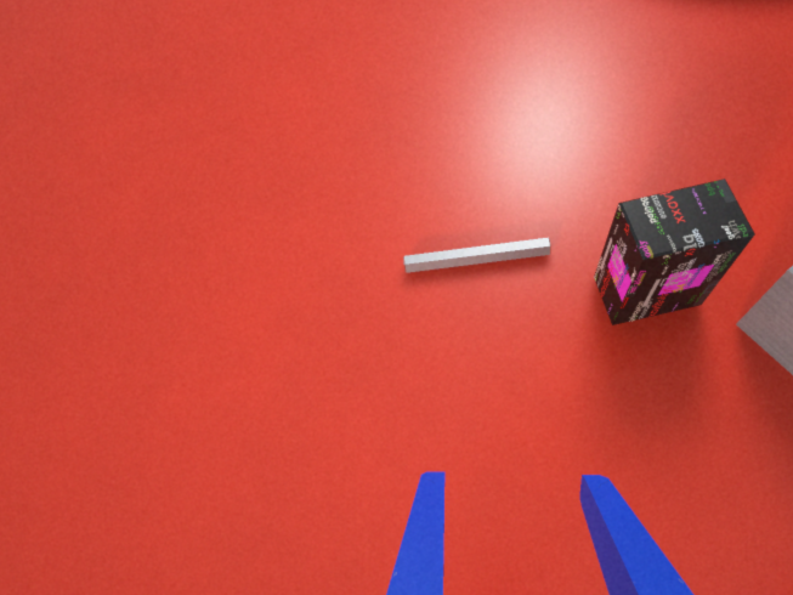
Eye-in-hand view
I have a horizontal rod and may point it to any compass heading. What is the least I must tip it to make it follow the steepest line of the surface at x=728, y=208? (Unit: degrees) 0
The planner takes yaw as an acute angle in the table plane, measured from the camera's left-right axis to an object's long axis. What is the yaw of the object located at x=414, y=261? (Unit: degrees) 4
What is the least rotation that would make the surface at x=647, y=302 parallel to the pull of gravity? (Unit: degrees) 0
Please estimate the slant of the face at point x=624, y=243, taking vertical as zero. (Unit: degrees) 0
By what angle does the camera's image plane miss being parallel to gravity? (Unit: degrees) 62
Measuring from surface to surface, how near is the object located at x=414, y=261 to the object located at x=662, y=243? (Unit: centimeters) 2
